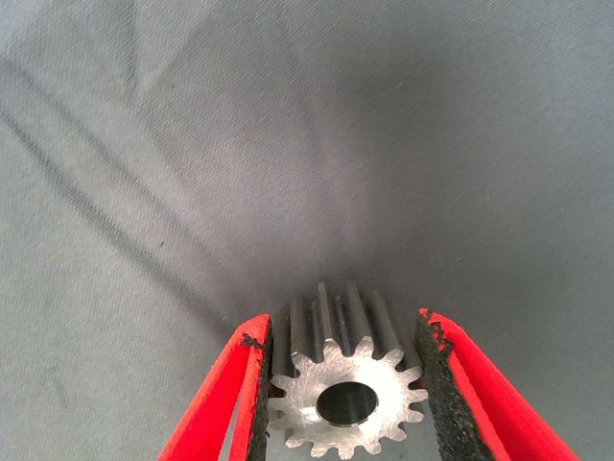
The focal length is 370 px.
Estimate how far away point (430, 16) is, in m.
0.094
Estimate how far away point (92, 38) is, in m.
0.087
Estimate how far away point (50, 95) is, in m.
0.089
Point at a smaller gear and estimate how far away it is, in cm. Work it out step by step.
Pixel: (341, 385)
Edges: (272, 366), (420, 375)
Size in the image = sqrt((420 - 272)**2 + (375 - 366)**2) = 148 px
Actual size ~ 3.4 cm
Distance from the camera = focal length * actual size / size in the image = 370 * 3.4 / 148 = 8.5 cm
